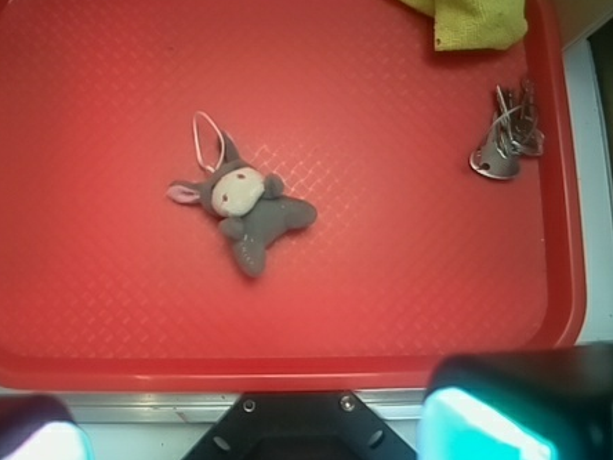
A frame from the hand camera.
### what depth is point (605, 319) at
The camera is 319 mm from point (605, 319).

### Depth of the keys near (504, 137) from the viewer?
Approximately 319 mm.

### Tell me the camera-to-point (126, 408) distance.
Estimated at 271 mm.

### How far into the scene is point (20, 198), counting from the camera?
I'd say 282 mm.

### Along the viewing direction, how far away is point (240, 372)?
The camera is 273 mm from point (240, 372).

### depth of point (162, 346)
It's 279 mm away.

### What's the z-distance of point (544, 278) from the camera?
Roughly 314 mm from the viewpoint.

